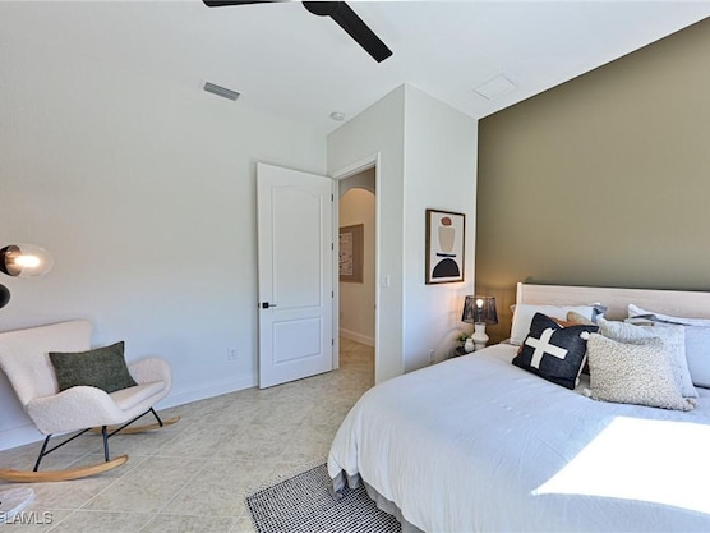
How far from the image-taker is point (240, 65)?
254 centimetres

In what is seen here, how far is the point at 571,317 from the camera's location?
1.98m

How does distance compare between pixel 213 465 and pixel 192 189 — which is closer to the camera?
pixel 213 465

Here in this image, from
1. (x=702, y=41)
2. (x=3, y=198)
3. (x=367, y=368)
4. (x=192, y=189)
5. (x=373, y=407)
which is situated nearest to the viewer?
(x=373, y=407)

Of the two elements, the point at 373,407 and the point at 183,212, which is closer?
the point at 373,407

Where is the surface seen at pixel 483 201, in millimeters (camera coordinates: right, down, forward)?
(1392, -699, 3269)

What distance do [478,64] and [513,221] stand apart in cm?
143

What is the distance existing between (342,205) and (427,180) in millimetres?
2842

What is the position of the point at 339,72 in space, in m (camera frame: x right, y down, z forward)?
(-0.11, -1.57, 2.54)

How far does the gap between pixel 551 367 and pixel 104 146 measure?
3.55 m

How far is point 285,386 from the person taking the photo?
3244mm

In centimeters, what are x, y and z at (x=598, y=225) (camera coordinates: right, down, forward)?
(198, -33, 241)

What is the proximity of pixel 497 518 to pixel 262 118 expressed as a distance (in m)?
3.56

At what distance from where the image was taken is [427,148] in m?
2.81

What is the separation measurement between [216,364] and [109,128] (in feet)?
7.16

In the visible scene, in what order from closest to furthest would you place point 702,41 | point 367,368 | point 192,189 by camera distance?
1. point 702,41
2. point 192,189
3. point 367,368

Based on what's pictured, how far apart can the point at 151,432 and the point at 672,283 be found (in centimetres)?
391

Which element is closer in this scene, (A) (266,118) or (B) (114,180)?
(B) (114,180)

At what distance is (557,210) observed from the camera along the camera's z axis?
8.75ft

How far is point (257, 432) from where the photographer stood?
7.88 feet

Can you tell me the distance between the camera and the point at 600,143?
7.82 feet

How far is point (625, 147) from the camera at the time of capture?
225cm

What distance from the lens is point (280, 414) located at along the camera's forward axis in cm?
267
